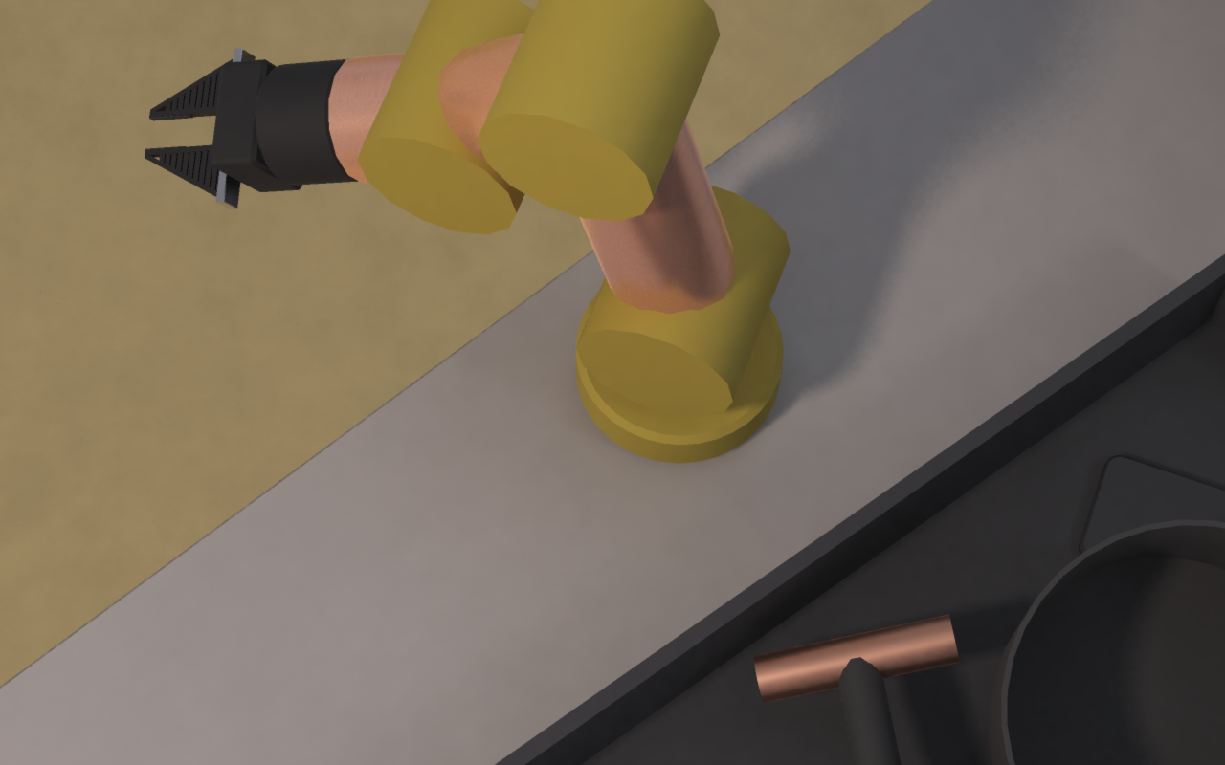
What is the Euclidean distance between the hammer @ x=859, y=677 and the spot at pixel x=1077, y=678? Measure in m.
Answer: 0.12
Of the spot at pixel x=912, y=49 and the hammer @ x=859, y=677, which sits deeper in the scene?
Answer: spot at pixel x=912, y=49
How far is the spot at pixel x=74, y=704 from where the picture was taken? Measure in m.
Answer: 1.59
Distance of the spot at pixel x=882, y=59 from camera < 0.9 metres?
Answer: no
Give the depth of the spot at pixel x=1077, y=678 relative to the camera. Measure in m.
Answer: 1.55
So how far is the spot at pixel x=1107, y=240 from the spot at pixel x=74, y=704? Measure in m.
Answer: 0.68
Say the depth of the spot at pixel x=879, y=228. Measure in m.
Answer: 1.73
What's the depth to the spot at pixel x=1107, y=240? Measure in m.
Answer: 1.73
